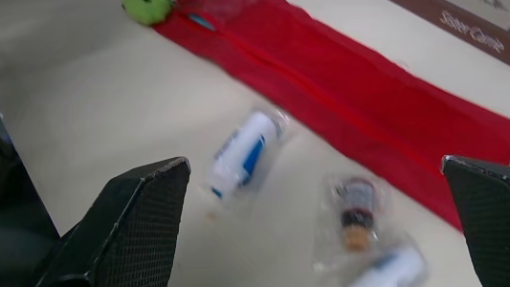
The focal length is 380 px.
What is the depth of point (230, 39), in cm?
46.0
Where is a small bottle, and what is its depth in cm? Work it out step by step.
Pixel: (358, 198)
Edges: (341, 215), (373, 213)
Apparent span = √((373 - 341)² + (215 - 213)²) = 32 px
Real span ≈ 2.7 cm
Depth = focal length × real span / apparent span = 380 × 2.7 / 32 = 32.1 cm
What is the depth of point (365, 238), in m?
0.302
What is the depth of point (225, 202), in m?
0.320
